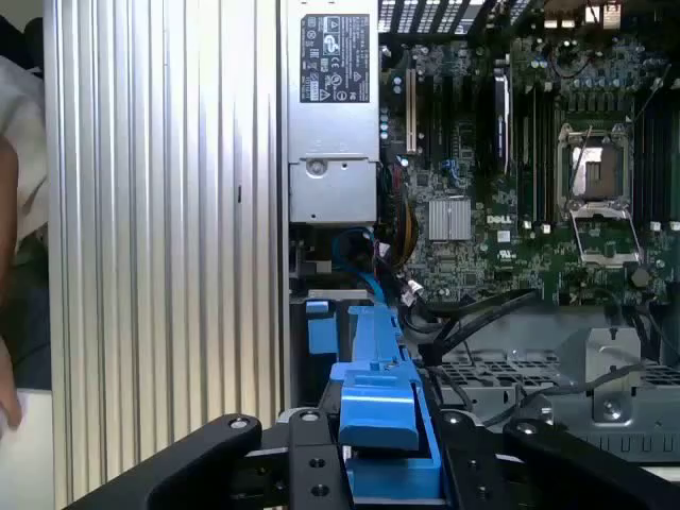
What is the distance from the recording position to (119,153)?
1.526 ft

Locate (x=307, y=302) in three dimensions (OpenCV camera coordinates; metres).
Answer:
(-0.025, 0.032, 0.313)

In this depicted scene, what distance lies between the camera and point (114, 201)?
0.468m

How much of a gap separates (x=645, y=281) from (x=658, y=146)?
14.2cm

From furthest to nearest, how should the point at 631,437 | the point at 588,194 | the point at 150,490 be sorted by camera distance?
the point at 588,194 → the point at 631,437 → the point at 150,490

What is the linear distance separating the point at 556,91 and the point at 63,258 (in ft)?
1.854

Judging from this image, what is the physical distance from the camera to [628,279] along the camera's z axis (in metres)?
0.445

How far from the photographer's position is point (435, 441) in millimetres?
104

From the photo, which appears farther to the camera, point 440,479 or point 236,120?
point 236,120

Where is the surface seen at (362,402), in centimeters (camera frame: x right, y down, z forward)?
(0.5, 3.5, 10.3)

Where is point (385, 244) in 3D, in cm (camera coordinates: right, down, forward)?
(4.3, -1.4, 40.8)

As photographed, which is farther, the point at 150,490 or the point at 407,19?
the point at 407,19

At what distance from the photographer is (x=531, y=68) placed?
0.428 metres

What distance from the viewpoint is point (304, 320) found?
12.94 inches

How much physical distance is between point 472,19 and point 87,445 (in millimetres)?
610

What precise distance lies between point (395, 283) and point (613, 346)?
200 millimetres

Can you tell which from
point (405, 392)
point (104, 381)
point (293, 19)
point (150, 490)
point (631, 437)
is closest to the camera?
point (150, 490)

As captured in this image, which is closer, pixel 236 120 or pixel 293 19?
pixel 293 19

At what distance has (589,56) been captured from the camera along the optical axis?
1.418 ft

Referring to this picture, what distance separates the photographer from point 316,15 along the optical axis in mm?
298

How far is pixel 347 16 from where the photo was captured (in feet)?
0.976

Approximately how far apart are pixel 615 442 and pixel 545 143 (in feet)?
0.959

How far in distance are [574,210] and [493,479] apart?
420 millimetres
